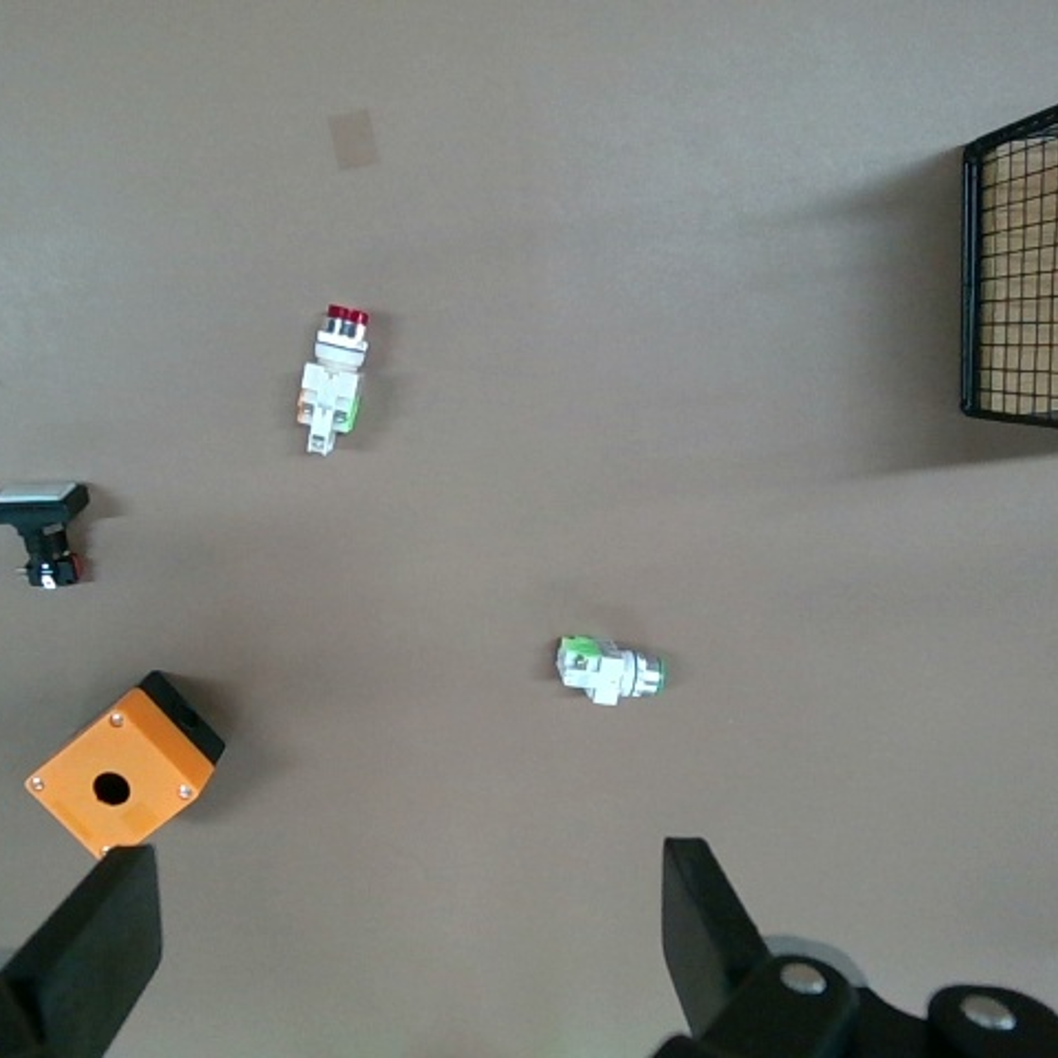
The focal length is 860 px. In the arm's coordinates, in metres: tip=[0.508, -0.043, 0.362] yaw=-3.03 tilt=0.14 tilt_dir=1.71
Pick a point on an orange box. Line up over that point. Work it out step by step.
Orange box: pixel (126, 763)
Where the gripper would land: (450, 502)
Error right in the image ≈ -0.188 m
Error up in the image ≈ -0.136 m
Image right, in the arm's axes = (cos(yaw), sin(yaw)) = (cos(-3.03), sin(-3.03)) = (-0.994, -0.111)
Image up, in the arm's axes = (-sin(yaw), cos(yaw)) = (0.111, -0.994)
Move = error right · image right + error up · image up = -0.188 · (-0.994, -0.111) + (-0.136) · (0.111, -0.994) = (0.172, 0.156) m
New position = tip + move = (0.508, -0.043) + (0.172, 0.156) = (0.680, 0.113) m
Distance to move = √(0.172² + 0.156²) = 0.232 m
Lined up to begin with (within 0.02 m)? 0.232 ≥ 0.02, so no
